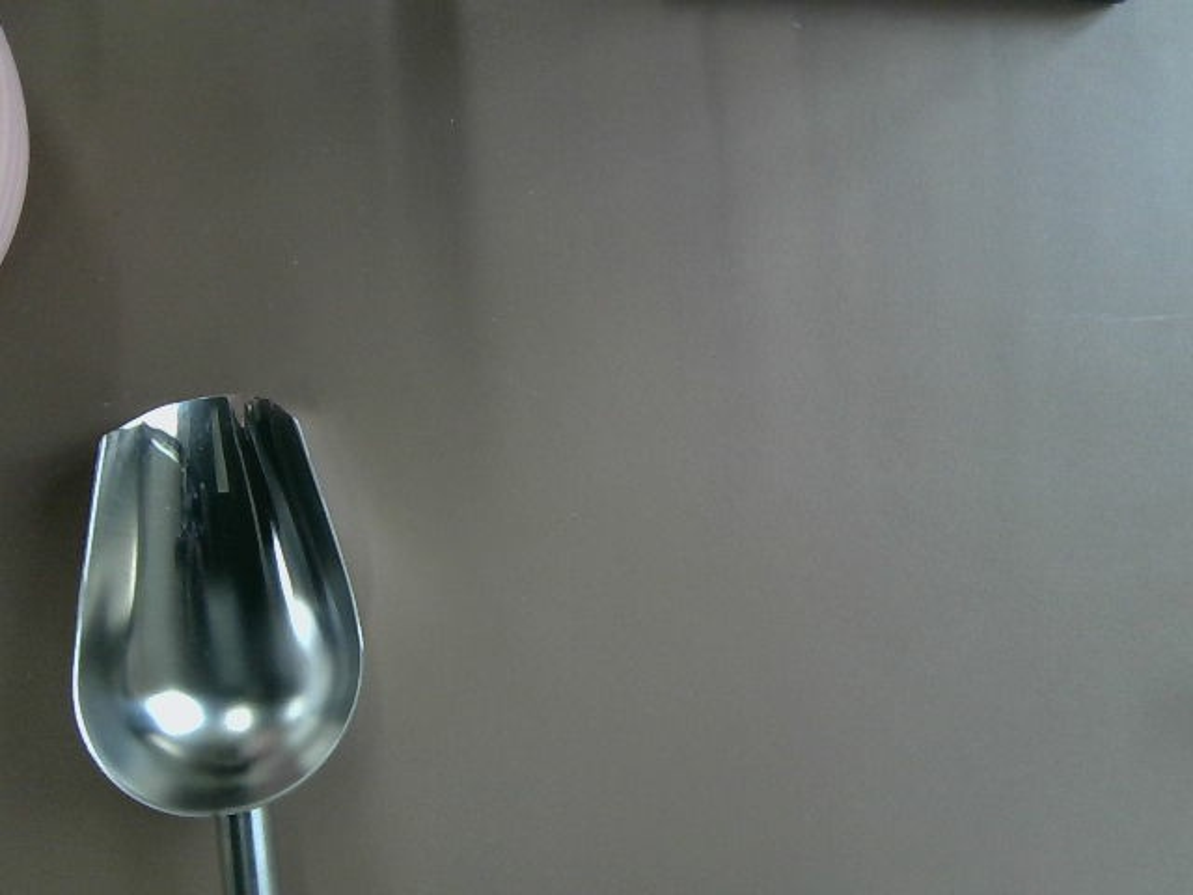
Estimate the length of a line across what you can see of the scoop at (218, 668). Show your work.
Actual size: about 14.9 cm
Edges: (218, 398), (218, 817)
Size in pixels = 817 - 398 = 419 px
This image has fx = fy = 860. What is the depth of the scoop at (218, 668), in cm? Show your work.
Depth = focal length * actual size / size in pixels = 860 * 14.9 / 419 = 30.6 cm
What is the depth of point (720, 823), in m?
0.367
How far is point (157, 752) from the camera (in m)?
0.299
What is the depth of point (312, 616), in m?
0.313
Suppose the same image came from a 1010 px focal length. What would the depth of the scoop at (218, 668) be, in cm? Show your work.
Depth = focal length * actual size / size in pixels = 1010 * 14.9 / 419 = 35.9 cm
